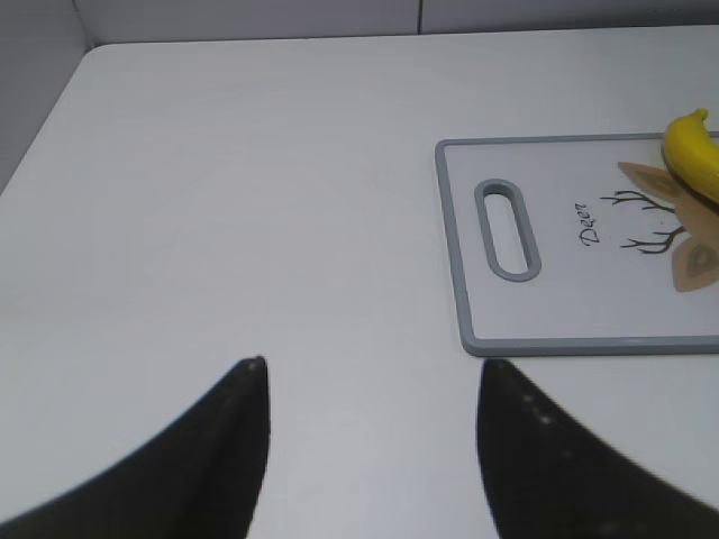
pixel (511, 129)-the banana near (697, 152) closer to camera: banana near (697, 152)
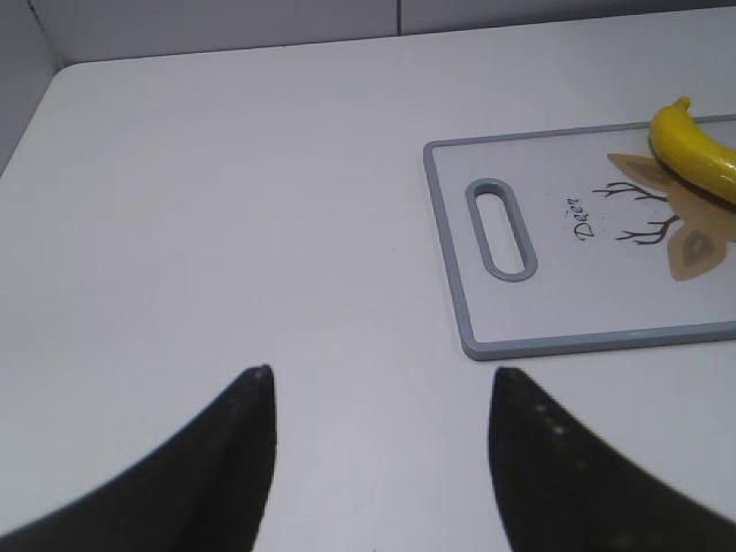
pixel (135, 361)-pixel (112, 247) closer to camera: pixel (135, 361)
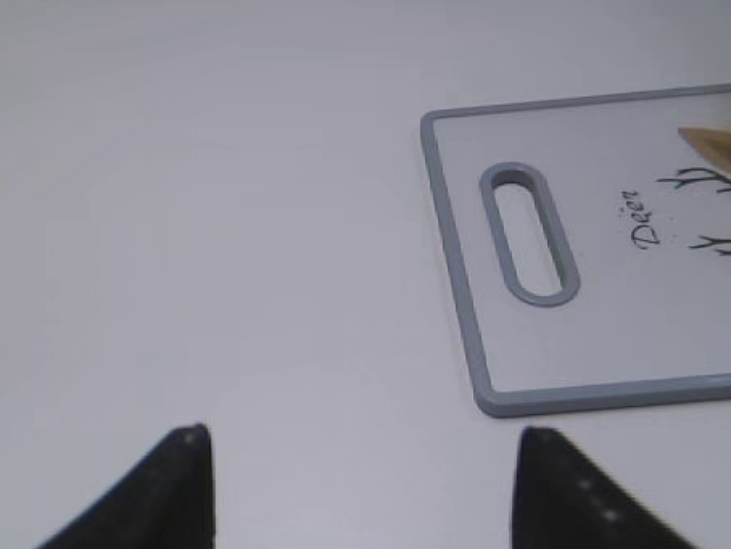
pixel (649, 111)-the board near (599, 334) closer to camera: board near (599, 334)
